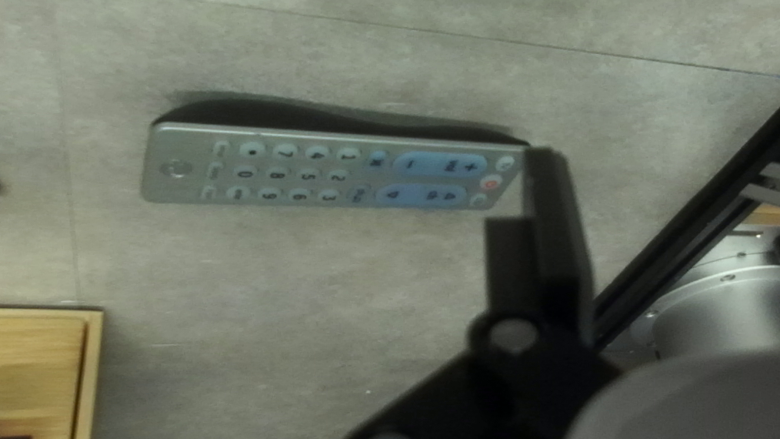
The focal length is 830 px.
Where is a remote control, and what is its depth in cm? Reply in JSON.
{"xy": [251, 151], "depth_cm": 30.5}
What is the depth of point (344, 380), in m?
0.578
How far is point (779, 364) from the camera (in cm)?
8.4
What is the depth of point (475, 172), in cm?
35.4
